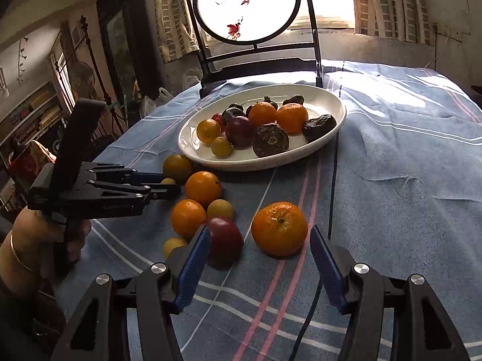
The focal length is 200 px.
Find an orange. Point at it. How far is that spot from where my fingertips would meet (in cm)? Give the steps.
Where the fingertips would meet: at (263, 233), depth ≈ 12.9 cm
Orange: at (279, 228), depth ≈ 14.2 cm
Forward = object depth − fingertip depth = 14.2 − 12.9 = 1.3 cm
Right of the fingertips ≈ 1.2 cm
Down from the fingertips ≈ 0.0 cm
Distance = √(forward² + right² + down²) = √(1.3² + 1.2² + 0.0²) = 1.8 cm
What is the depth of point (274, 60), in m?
0.507
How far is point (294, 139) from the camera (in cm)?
26.7
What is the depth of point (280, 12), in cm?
41.1
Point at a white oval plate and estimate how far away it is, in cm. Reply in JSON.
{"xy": [319, 101], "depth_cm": 32.4}
